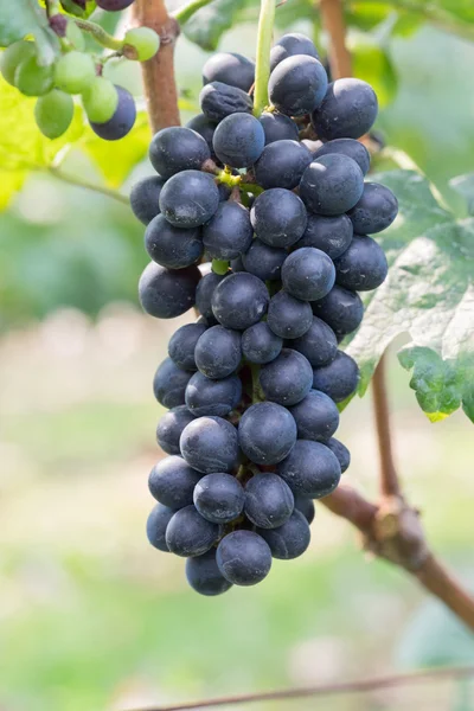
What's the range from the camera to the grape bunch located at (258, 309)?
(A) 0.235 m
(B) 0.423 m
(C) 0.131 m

B

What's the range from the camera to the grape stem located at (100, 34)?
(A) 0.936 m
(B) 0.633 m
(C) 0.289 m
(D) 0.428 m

D

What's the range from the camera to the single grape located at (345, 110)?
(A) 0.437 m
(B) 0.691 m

A

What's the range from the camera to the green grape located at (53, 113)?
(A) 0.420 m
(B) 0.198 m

A

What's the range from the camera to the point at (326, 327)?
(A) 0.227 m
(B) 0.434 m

B

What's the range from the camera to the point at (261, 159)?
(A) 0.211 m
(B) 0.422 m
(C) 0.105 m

B

